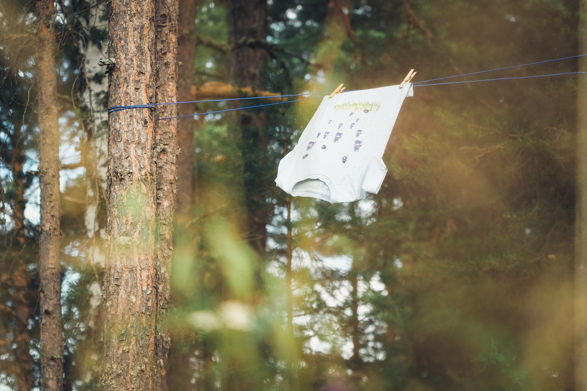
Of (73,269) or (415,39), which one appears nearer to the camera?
(73,269)

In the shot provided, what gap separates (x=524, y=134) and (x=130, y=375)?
529cm

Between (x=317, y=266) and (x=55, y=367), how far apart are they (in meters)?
3.24

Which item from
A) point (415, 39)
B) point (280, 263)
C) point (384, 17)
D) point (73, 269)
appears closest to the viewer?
point (73, 269)

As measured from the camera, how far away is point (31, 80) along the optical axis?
845 centimetres

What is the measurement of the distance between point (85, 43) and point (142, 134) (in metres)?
3.01

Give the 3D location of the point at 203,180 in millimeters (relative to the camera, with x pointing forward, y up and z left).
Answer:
(12141, 198, 1178)

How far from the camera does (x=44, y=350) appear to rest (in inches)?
277

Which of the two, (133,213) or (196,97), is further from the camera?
(196,97)

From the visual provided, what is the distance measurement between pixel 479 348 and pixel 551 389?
6.22ft

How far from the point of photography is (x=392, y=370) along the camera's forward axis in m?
9.50

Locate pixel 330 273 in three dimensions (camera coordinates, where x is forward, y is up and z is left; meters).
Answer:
(9.70, -0.82, -0.39)

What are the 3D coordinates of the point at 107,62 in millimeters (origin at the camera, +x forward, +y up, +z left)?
(5227, 747, 1041)

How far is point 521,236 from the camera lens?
377 inches

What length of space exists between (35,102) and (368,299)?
3.79 metres

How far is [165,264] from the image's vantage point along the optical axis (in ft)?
18.0

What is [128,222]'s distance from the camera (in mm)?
5129

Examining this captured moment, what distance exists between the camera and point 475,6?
36.3ft

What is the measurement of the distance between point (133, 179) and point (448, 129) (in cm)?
504

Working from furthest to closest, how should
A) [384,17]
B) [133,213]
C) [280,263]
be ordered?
[384,17] → [280,263] → [133,213]

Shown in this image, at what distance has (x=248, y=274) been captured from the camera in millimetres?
9711

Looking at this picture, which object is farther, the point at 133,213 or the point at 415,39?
the point at 415,39

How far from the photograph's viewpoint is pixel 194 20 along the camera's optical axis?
11391mm
